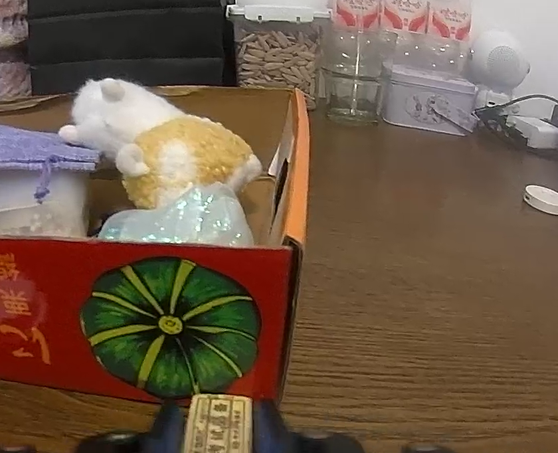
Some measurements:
> If I'm looking through this camera, how far away is the point at column 414, row 69?
1. 983 millimetres
2. 1701 millimetres
3. 568 millimetres
4. 328 millimetres
3
> Camera-to-point at column 459, row 366 range?
1. 59 millimetres
2. 109 millimetres
3. 203 millimetres
3
> Please give distance of the point at column 145, row 340 from the point at column 483, row 345.
1. 74 millimetres
2. 156 millimetres
3. 328 millimetres
2
> Distance of the point at column 483, row 345 from camera < 300 millimetres?
1. No
2. Yes
2
> If I'm looking through this camera, how far away is the point at column 90, row 216?
1. 550 millimetres
2. 262 millimetres
2
> Which has the lower depth value, the point at column 342, row 64 or the point at column 145, row 340?
1. the point at column 145, row 340
2. the point at column 342, row 64
1
> Camera-to-point at column 317, row 334 range?
1. 386 millimetres
2. 217 millimetres
3. 687 millimetres
2
> How far is the point at column 90, row 216 located from the point at column 459, row 366?
1. 129 millimetres
2. 205 millimetres
2
